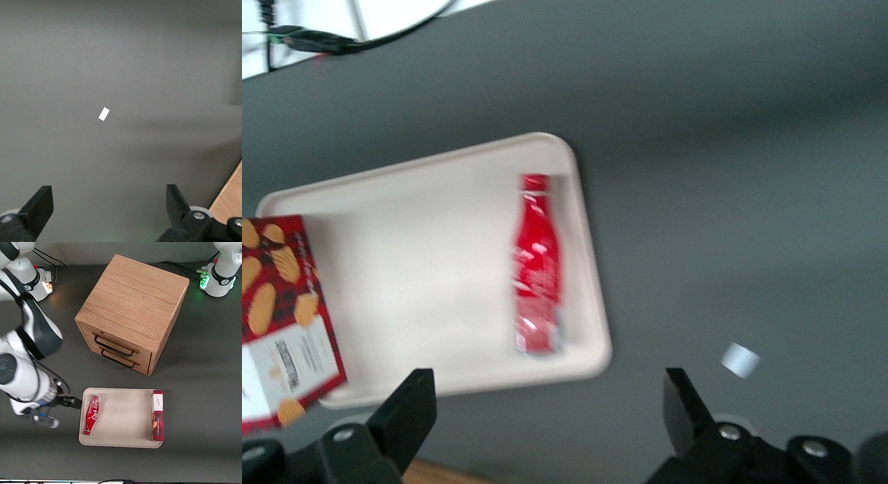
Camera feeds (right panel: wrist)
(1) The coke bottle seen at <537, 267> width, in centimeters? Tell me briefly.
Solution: The coke bottle seen at <537, 267> measures 4.8 cm across.
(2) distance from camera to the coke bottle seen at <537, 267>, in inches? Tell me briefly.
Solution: The estimated depth of the coke bottle seen at <537, 267> from the camera is 15.7 in.
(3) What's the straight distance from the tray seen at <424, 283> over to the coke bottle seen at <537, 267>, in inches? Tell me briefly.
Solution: Straight-line distance, the tray seen at <424, 283> to the coke bottle seen at <537, 267>: 5.9 in.
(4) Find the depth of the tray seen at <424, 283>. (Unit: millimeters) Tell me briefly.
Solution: The distance from the camera to the tray seen at <424, 283> is 453 mm.
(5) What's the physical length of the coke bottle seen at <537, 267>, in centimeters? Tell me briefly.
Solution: Measured along its longest side, the coke bottle seen at <537, 267> is about 18.8 cm.
